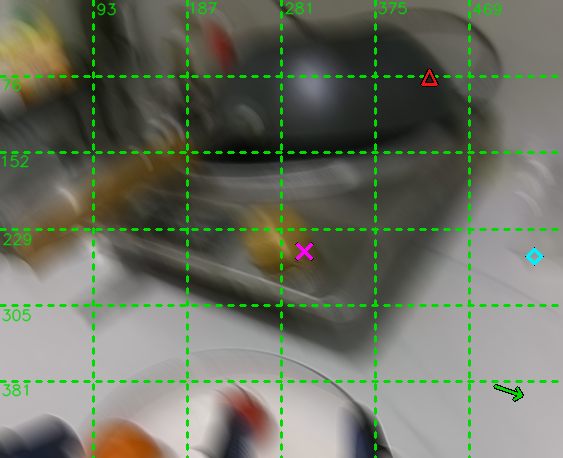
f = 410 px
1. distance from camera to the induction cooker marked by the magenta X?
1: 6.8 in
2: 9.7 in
2
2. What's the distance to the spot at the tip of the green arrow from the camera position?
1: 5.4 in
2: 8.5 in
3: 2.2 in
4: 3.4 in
2
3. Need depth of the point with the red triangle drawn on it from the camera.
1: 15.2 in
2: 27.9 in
1
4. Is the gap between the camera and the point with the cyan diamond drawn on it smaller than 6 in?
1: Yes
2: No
2
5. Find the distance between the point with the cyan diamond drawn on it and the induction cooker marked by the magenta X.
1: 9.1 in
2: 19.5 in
1
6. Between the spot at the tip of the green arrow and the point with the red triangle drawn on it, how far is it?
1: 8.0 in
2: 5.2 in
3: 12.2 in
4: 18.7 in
3
